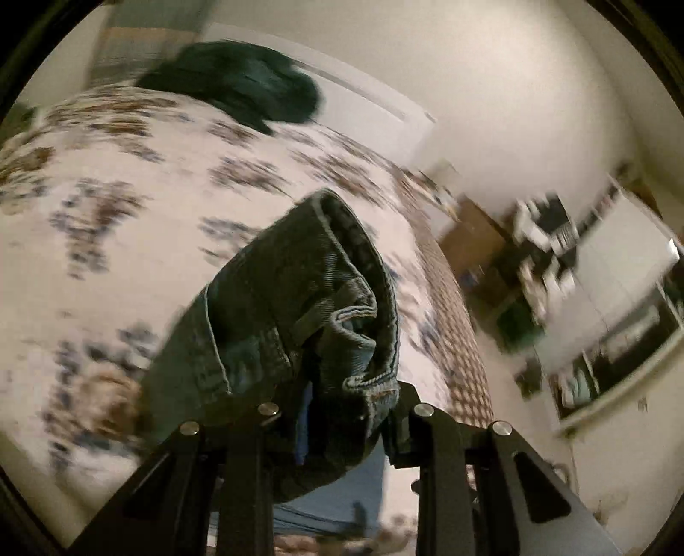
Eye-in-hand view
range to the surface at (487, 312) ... 2159 mm.
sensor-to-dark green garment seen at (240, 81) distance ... 786 mm.
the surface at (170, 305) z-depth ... 279 mm.
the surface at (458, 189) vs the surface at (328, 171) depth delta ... 1186 mm.
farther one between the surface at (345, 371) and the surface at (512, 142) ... The surface at (512, 142).
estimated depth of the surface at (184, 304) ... 292 mm.
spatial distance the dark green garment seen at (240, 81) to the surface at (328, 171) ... 636 mm.
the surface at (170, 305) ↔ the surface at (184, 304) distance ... 20 mm.
